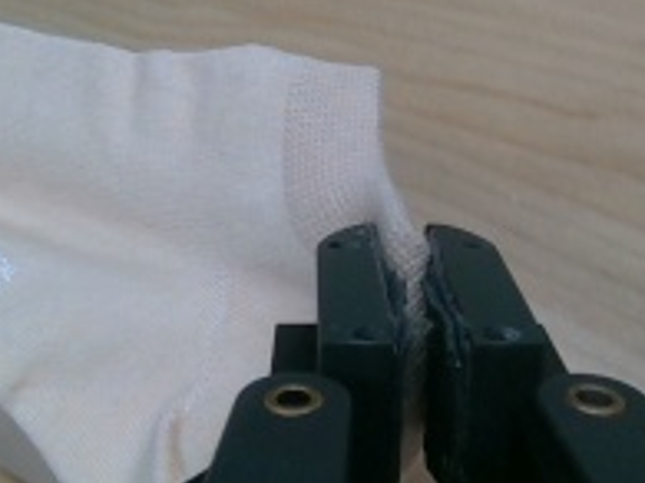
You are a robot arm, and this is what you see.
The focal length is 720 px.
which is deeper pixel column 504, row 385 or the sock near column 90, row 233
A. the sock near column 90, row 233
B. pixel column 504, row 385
A
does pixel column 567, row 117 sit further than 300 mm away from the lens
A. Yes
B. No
B
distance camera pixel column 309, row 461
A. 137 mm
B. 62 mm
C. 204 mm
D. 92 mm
B
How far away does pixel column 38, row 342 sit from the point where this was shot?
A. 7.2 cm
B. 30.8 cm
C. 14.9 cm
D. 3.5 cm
C
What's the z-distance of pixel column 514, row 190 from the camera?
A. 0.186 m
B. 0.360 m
A
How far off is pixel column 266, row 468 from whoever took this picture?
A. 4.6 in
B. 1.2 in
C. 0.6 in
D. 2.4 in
D
